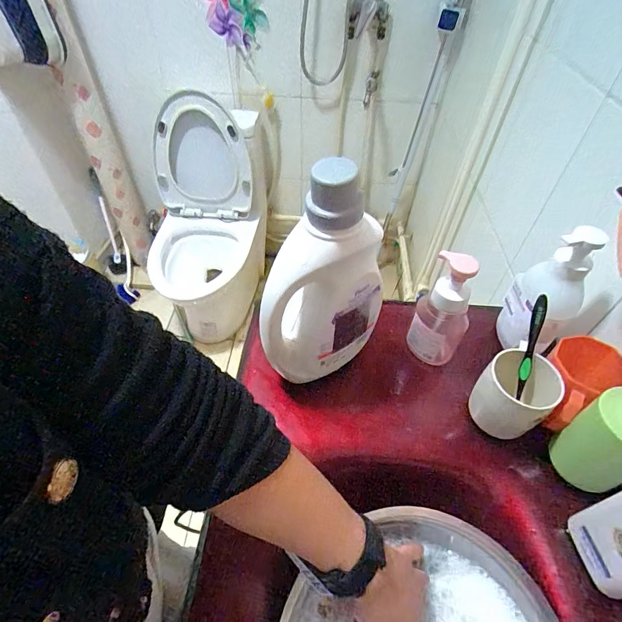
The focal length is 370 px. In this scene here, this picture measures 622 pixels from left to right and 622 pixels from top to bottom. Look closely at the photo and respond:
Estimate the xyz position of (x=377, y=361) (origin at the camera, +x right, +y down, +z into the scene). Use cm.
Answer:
(10.6, 8.0, 59.7)

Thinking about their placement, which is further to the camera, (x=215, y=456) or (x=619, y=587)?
(x=619, y=587)

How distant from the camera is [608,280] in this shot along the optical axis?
50.0 centimetres

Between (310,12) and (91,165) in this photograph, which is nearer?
(310,12)

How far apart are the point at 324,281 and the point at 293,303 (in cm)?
5.0

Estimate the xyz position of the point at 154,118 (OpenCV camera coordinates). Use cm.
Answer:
(-53.7, -66.1, 128.3)

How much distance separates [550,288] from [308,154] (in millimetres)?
1065

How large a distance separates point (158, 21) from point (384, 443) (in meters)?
1.361

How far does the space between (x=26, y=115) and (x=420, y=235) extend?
1.456 meters

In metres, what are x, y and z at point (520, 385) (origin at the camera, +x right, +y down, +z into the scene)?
(0.266, 0.095, 0.476)

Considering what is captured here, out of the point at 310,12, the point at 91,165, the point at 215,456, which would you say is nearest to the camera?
the point at 215,456

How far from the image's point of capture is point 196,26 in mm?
1125

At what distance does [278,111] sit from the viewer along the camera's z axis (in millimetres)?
1287

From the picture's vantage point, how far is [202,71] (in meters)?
1.242

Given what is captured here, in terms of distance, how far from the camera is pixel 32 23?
981 millimetres

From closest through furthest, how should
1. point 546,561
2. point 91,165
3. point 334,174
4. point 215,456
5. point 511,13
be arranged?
point 215,456 → point 334,174 → point 546,561 → point 511,13 → point 91,165

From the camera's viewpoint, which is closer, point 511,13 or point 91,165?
point 511,13

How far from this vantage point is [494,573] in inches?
16.52

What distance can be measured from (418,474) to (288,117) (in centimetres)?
120.0

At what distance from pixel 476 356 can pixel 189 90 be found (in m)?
1.179

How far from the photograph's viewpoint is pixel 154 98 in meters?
1.244

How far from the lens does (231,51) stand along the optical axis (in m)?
1.177

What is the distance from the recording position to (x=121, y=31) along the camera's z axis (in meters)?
1.176
